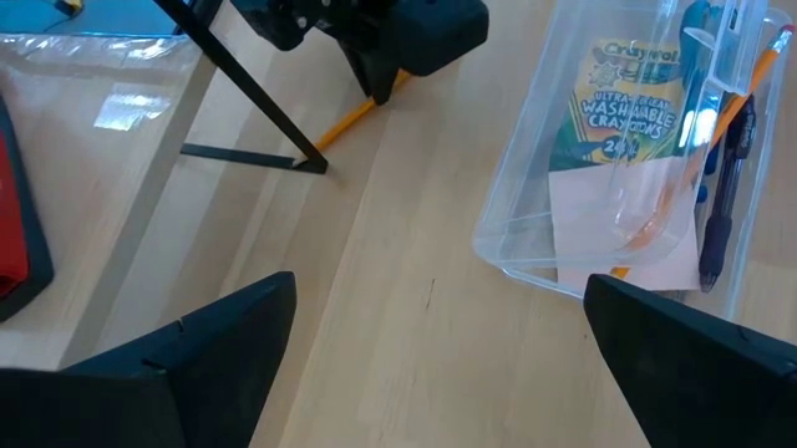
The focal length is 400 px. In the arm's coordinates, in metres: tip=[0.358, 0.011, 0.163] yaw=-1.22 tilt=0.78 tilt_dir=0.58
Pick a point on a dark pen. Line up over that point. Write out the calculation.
Dark pen: at (722, 187)
Going straight down, the gripper lands at: (476, 358)
Gap right in the picture ~ 0.157 m
Gap up in the picture ~ 0.094 m
Picture right, in the arm's axes = (cos(yaw), sin(yaw)) = (cos(-1.22), sin(-1.22)) = (0.344, -0.939)
Picture up, in the arm's axes = (-sin(yaw), cos(yaw)) = (0.939, 0.344)
Move = gap right * picture right + gap up * picture up = 0.157 * (0.344, -0.939) + 0.094 * (0.939, 0.344) = (0.142, -0.115) m
Goal = tip + move = (0.358, 0.011) + (0.142, -0.115) = (0.500, -0.104) m
Length of the move = sqrt(0.142**2 + (-0.115)**2) = 0.183 m
Lined up before moving (within 0.02 m)? 0.183 >= 0.02, so no
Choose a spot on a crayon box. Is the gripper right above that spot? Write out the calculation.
Crayon box: at (634, 97)
Going straight down, the gripper lands at: (476, 358)
Gap right in the picture ~ 0.117 m
Gap up in the picture ~ 0.155 m
Picture right, in the arm's axes = (cos(yaw), sin(yaw)) = (cos(-1.22), sin(-1.22)) = (0.344, -0.939)
Picture up, in the arm's axes = (-sin(yaw), cos(yaw)) = (0.939, 0.344)
Move = gap right * picture right + gap up * picture up = 0.117 * (0.344, -0.939) + 0.155 * (0.939, 0.344) = (0.186, -0.057) m
Goal = tip + move = (0.358, 0.011) + (0.186, -0.057) = (0.544, -0.046) m
Length of the move = sqrt(0.186**2 + (-0.057)**2) = 0.195 m
Lined up (within 0.02 m)? 0.195 >= 0.02, so no
